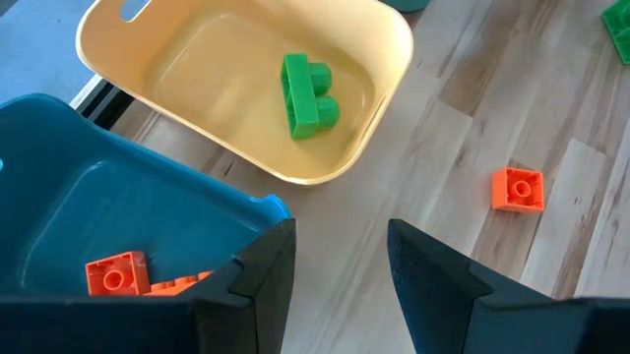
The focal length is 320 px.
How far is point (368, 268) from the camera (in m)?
0.256
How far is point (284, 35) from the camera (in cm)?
29.8
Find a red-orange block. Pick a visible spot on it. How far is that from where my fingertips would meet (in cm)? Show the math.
Where the fingertips would meet: at (347, 235), depth ≈ 11.0 cm
Red-orange block: at (517, 183), depth ≈ 26.1 cm
Ahead = object depth − fingertip depth = 26.1 − 11.0 = 15.1 cm
Right of the fingertips ≈ 15.5 cm
Down from the fingertips ≈ -1.6 cm
Distance = √(ahead² + right² + down²) = √(15.1² + 15.5² + (-1.6)²) = 21.7 cm
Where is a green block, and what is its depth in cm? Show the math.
Pixel: (305, 77)
Edges: (303, 54), (316, 132)
Size in the image = √((316 − 303)² + (132 − 54)²) = 79 px
Actual size ≈ 6.5 cm
Distance from the camera = focal length × actual size / size in the image = 320 × 6.5 / 79 = 26.3 cm
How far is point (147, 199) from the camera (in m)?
0.256
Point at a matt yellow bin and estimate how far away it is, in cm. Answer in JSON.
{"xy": [193, 55], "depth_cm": 29.1}
